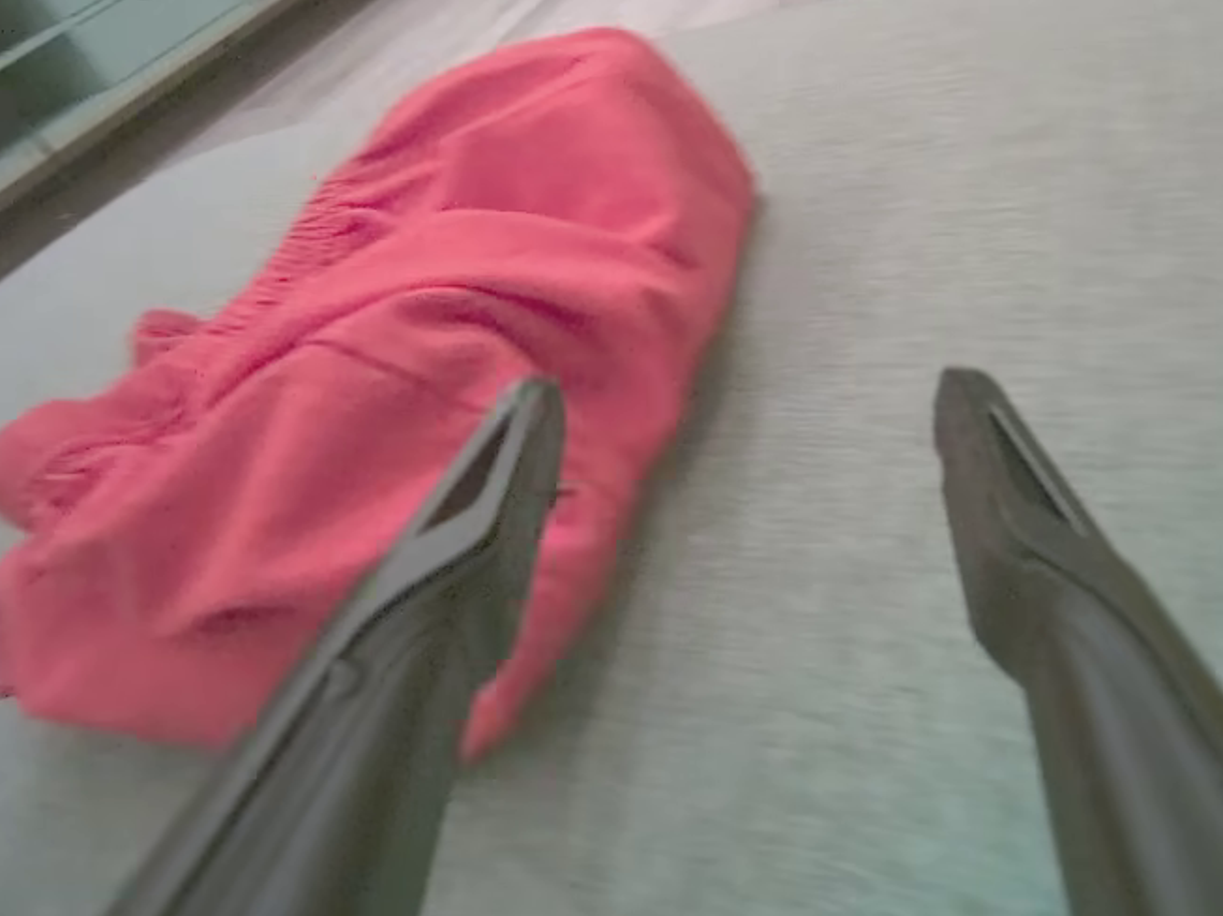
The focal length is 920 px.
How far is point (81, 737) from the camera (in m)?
0.203
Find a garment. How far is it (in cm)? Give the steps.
Position in the image: (506, 251)
Endpoints: (78, 723), (750, 175)
Size in the image = sqrt((750 - 78)**2 + (723 - 175)**2) = 867 px
Actual size ~ 18.6 cm
Distance = focal length * actual size / size in the image = 920 * 18.6 / 867 = 19.7 cm
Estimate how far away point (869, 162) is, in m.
0.251
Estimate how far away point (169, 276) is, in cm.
38.4
